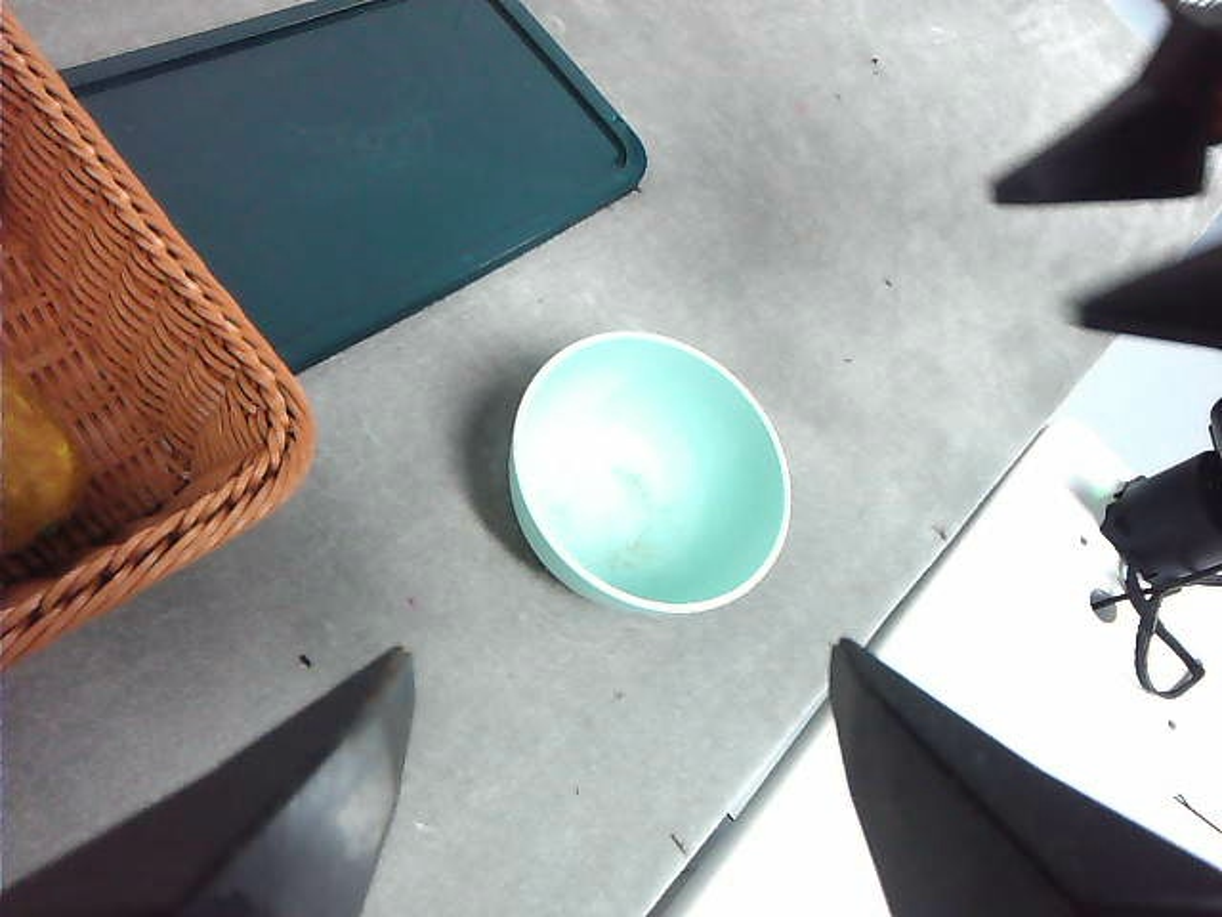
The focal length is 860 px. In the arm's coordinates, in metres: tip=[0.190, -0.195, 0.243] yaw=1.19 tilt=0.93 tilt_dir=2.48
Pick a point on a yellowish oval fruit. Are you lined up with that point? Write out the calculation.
Yellowish oval fruit: pixel (21, 469)
Going straight down, the gripper lands at: (416, 845)
Error right in the image ≈ -0.136 m
Error up in the image ≈ 0.095 m
Image right, in the arm's axes = (cos(yaw), sin(yaw)) = (cos(1.19), sin(1.19)) = (0.372, 0.928)
Image up, in the arm's axes = (-sin(yaw), cos(yaw)) = (-0.928, 0.372)
Move = error right * image right + error up * image up = -0.136 * (0.372, 0.928) + 0.095 * (-0.928, 0.372) = (-0.139, -0.091) m
New position = tip + move = (0.190, -0.195) + (-0.139, -0.091) = (0.051, -0.286) m
Length of the move = sqrt((-0.139)^2 + (-0.091)^2) = 0.166 m
Lined up (within 0.02 m)? 0.166 >= 0.02, so no
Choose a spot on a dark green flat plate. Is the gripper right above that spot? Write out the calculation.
Dark green flat plate: pixel (342, 151)
Going straight down, the gripper lands at: (416, 845)
Error right in the image ≈ -0.070 m
Error up in the image ≈ 0.293 m
Image right, in the arm's axes = (cos(yaw), sin(yaw)) = (cos(1.19), sin(1.19)) = (0.372, 0.928)
Image up, in the arm's axes = (-sin(yaw), cos(yaw)) = (-0.928, 0.372)
Move = error right * image right + error up * image up = -0.070 * (0.372, 0.928) + 0.293 * (-0.928, 0.372) = (-0.298, 0.044) m
New position = tip + move = (0.190, -0.195) + (-0.298, 0.044) = (-0.108, -0.151) m
Length of the move = sqrt((-0.298)^2 + 0.044^2) = 0.301 m
Lined up (within 0.02 m)? 0.301 >= 0.02, so no
